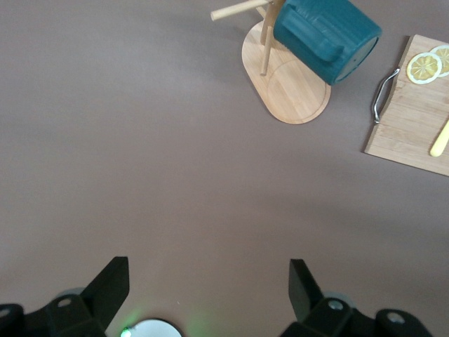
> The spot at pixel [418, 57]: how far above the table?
1.7 cm
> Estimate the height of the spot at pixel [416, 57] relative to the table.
1.7 cm
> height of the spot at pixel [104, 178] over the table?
0.0 cm
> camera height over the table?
59.5 cm
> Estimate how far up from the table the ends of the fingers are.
45.0 cm
